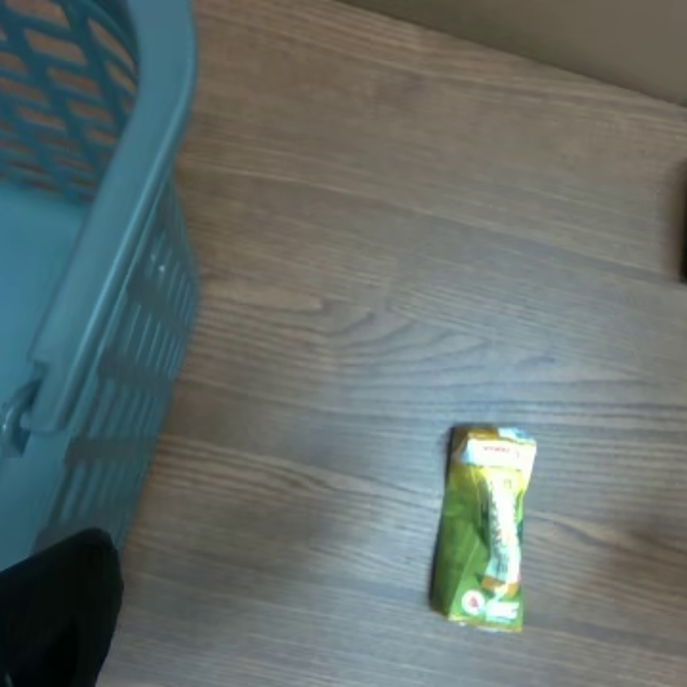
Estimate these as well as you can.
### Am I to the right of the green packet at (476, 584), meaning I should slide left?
No.

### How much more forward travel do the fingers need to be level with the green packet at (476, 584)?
Close to 23.1 cm.

